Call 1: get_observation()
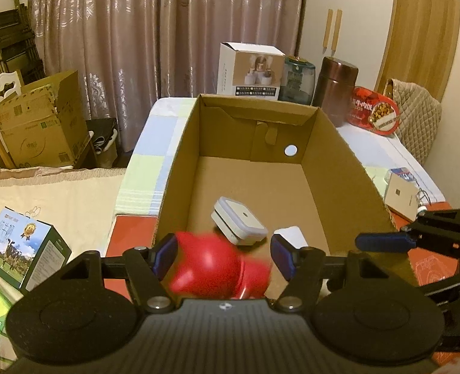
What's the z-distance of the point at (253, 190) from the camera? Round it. 0.38 meters
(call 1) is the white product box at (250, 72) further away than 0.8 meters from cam no
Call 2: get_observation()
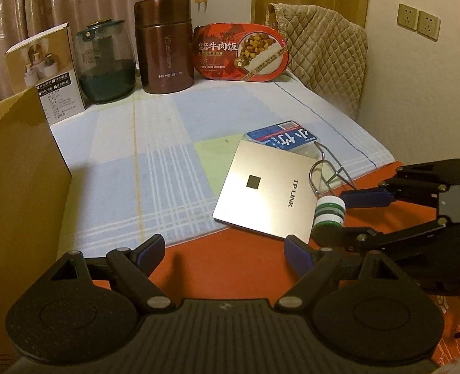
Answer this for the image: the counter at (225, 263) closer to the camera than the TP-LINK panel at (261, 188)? yes
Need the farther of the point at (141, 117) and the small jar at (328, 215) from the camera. the point at (141, 117)
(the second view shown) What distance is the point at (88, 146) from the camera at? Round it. 0.28 meters
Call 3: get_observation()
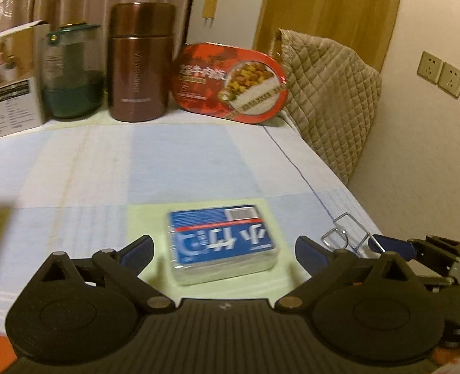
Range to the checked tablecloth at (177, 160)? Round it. 0.28 meters
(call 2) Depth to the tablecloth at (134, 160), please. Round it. 0.26 meters
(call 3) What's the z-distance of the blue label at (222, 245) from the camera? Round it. 0.16 meters
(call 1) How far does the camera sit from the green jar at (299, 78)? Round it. 0.52 meters
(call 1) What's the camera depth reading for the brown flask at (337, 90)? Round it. 0.53 meters
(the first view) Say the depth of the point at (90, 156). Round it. 1.09 meters
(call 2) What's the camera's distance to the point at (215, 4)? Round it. 0.60 meters
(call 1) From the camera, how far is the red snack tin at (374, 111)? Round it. 0.59 meters
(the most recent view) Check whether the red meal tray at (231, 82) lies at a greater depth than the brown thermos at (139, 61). yes
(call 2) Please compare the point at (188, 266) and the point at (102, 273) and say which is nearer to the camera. the point at (102, 273)
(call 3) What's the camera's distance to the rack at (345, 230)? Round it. 0.24 meters
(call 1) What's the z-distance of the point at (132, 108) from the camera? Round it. 1.45 meters
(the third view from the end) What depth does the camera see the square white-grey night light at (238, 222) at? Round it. 0.26 meters
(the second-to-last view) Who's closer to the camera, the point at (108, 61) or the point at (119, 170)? the point at (119, 170)
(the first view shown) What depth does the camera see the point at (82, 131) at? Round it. 0.95 meters
